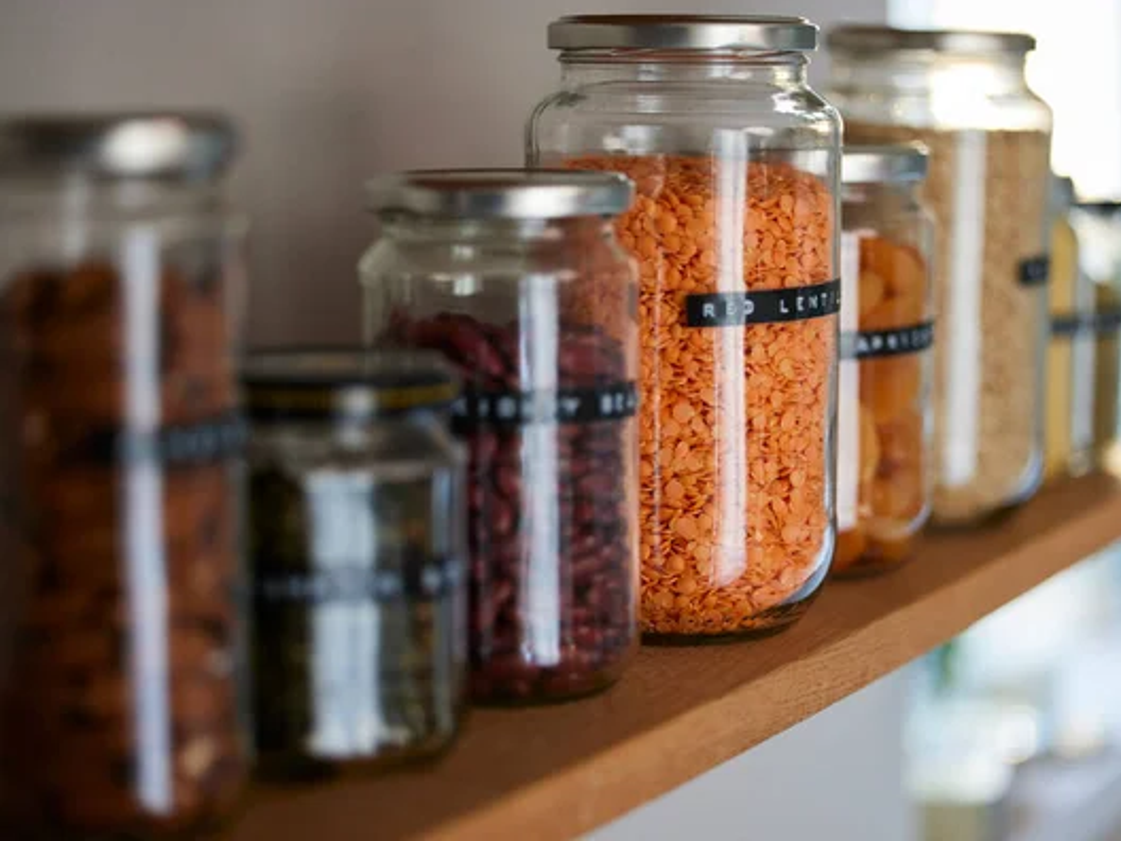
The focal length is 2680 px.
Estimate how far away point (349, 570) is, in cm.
68.7
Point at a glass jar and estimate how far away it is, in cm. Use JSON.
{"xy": [718, 300], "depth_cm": 82.6}
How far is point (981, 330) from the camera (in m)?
1.019
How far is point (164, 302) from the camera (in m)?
0.637
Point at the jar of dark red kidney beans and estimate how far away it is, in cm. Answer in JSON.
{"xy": [527, 404], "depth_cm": 75.0}
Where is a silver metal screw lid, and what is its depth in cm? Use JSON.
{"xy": [502, 194], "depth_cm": 73.4}
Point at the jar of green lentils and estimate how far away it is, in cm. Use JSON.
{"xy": [355, 559], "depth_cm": 68.8}
